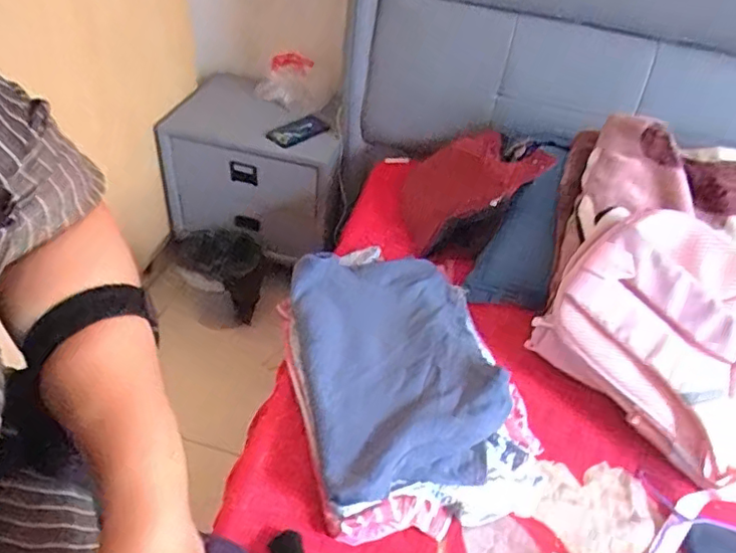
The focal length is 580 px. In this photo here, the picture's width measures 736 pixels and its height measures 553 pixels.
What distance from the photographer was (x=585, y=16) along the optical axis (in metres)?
1.23

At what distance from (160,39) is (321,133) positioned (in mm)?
431

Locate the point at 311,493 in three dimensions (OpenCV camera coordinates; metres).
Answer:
(-0.075, 0.288, 0.776)

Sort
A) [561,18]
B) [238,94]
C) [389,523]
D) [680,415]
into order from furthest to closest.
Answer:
1. [238,94]
2. [561,18]
3. [680,415]
4. [389,523]

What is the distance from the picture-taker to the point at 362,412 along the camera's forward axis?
849mm

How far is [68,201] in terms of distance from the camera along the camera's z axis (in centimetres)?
31.7

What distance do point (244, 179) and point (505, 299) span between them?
767mm

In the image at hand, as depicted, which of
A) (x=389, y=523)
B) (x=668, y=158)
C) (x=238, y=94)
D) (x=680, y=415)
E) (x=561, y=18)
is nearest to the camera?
(x=389, y=523)

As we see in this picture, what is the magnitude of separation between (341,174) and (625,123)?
2.122 feet

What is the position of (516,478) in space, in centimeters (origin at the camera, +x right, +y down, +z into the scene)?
(20.6, 27.8, 80.6)

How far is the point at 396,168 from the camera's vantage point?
1.42 m

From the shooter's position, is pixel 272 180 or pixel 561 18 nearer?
pixel 561 18

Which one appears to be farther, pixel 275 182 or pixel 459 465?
pixel 275 182

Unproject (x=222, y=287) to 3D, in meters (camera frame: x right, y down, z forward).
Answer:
(-0.388, 0.028, 1.552)

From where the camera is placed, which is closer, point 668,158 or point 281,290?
point 668,158

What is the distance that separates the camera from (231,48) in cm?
146.3

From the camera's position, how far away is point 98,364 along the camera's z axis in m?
0.30

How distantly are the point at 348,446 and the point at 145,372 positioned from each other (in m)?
0.52

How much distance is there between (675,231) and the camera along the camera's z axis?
35.68 inches

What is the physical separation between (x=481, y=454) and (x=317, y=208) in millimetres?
855

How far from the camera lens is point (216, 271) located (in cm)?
156.1

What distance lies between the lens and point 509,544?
75.8 cm

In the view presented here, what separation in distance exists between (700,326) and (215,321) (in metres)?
1.16
